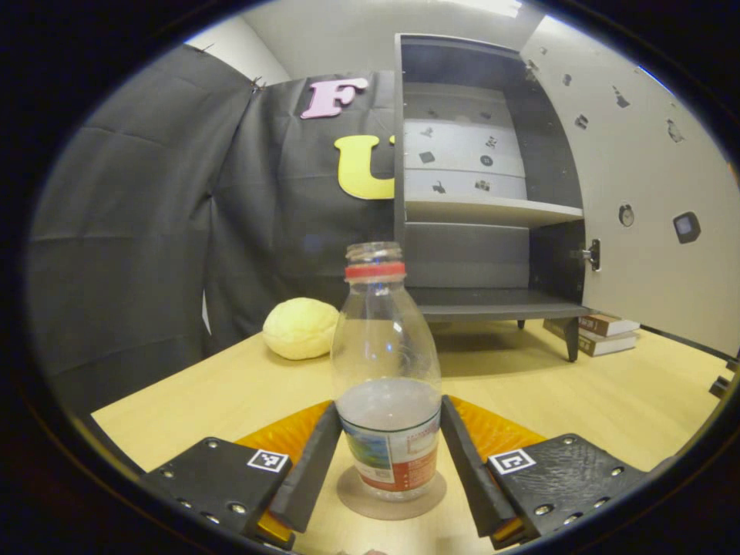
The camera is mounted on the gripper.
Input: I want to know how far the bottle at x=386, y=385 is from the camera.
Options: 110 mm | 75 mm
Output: 110 mm
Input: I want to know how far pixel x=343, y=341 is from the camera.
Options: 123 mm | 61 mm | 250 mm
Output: 123 mm
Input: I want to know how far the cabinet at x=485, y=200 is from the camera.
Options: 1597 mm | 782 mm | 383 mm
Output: 383 mm
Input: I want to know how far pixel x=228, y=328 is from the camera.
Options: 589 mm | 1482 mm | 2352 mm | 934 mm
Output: 934 mm
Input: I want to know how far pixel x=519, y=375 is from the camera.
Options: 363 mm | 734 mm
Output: 363 mm
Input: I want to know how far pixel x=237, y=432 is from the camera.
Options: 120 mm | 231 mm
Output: 231 mm
